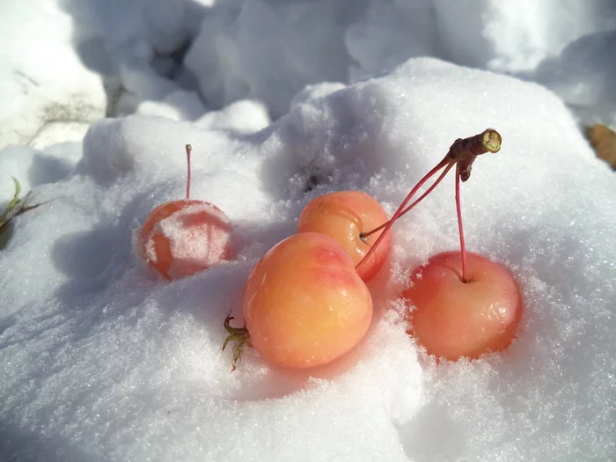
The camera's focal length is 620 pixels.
<question>Does the crab apple at (305, 303) have a width larger than 1 cm?
(A) No
(B) Yes</question>
<answer>B</answer>
<question>Tell me the distance from the viewpoint to the long red stem at (460, 223).
(A) 18 cm
(B) 12 cm
(C) 37 cm
(D) 26 cm</question>
<answer>B</answer>
<question>What's the distance to the crab apple at (305, 303) from the camera position?
(A) 20 cm
(B) 11 cm
(C) 7 cm</question>
<answer>B</answer>
